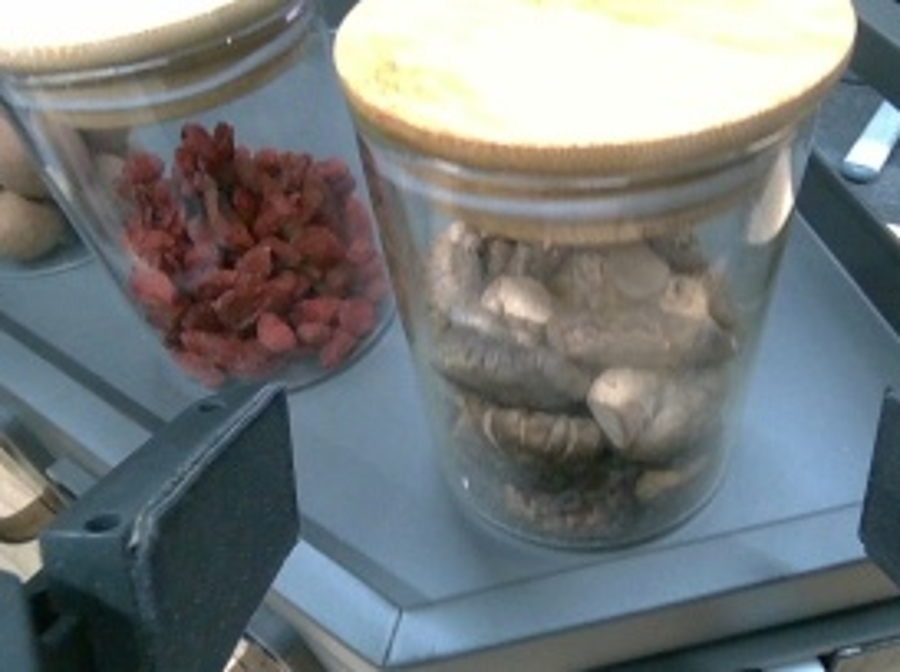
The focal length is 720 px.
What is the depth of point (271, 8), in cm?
12.2
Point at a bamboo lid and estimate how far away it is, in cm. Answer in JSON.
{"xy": [548, 74], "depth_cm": 8.4}
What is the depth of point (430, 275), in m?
0.100
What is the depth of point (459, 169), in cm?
8.1
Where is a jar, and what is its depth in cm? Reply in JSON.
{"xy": [581, 107], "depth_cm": 7.9}
